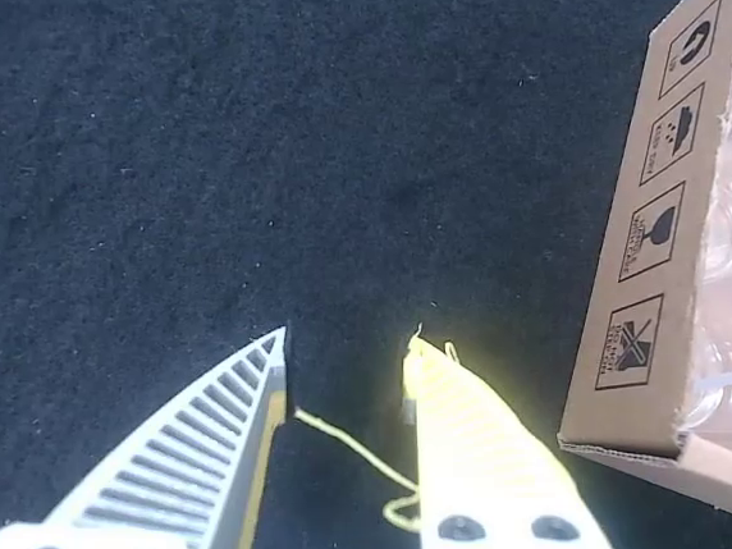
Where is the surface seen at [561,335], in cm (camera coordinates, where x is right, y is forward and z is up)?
(5.8, 17.5, -1.8)

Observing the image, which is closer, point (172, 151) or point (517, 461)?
point (517, 461)

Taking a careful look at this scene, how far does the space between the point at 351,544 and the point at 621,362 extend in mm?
83

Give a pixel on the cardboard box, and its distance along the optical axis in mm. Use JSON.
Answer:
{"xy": [598, 407], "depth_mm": 151}

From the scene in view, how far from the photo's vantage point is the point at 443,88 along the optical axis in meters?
0.193

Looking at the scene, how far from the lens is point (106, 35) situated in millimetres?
180

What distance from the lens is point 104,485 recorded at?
8.5cm

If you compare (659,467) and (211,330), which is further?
(211,330)

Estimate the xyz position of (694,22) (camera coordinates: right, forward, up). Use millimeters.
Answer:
(99, 176, 76)

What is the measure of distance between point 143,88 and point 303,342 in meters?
0.092

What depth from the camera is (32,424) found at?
0.483 ft

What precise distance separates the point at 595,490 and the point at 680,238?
7.3 cm

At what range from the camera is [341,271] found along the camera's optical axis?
0.170 m

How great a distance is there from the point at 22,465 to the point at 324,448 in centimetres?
7.5

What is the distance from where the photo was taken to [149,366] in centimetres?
15.5

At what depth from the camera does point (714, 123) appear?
0.146 m

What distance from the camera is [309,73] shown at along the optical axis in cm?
18.7

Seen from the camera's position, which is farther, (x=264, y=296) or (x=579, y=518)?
(x=264, y=296)
